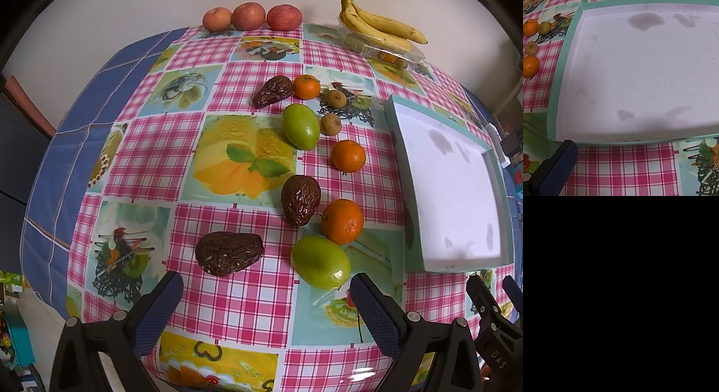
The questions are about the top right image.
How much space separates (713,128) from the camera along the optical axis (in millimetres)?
164

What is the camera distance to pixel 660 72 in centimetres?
20.5

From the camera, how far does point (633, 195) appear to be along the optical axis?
0.146 metres

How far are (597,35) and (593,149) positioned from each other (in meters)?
0.172

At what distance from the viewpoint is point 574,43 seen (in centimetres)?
24.2

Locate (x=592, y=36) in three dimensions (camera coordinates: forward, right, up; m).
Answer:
(0.253, -0.048, 0.099)

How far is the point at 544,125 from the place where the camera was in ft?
0.654

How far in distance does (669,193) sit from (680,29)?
0.760ft

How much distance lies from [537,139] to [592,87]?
0.100 metres

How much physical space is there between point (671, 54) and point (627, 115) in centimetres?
10.5

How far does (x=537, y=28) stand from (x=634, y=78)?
0.235m

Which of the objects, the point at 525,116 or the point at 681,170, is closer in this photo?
the point at 681,170

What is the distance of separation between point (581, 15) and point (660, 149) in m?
0.248

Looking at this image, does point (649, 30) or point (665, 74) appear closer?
point (665, 74)

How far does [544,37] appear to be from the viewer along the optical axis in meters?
0.280

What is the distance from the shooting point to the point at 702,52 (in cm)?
21.1

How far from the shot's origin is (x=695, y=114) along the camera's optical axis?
0.572 feet

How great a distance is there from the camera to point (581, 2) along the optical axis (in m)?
0.308

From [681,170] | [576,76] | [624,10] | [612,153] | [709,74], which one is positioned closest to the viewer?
[681,170]

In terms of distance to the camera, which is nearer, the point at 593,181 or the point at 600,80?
the point at 593,181

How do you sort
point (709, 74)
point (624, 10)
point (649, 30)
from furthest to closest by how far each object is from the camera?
point (624, 10) → point (649, 30) → point (709, 74)

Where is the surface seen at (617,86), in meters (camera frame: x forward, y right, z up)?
(0.205, -0.004, 0.014)

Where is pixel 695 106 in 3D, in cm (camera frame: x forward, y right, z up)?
(17.8, 8.6, -1.0)
